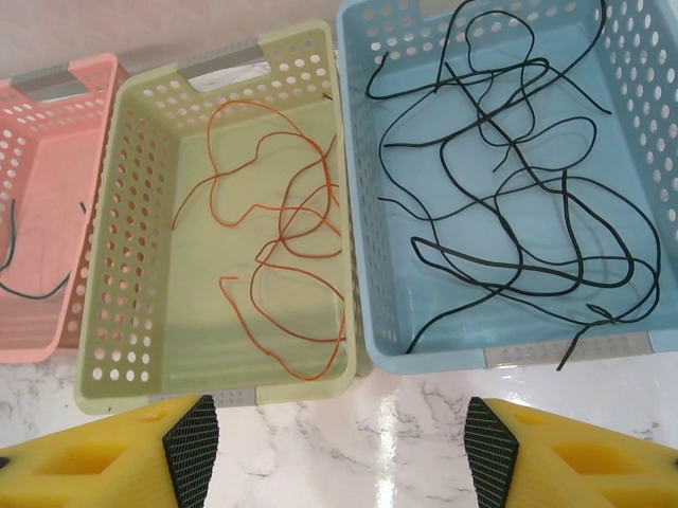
The blue basket seen at <367, 243> sits 19 centimetres from the gripper's fingertips.
The green basket seen at <132, 243> sits 33 centimetres from the gripper's fingertips.
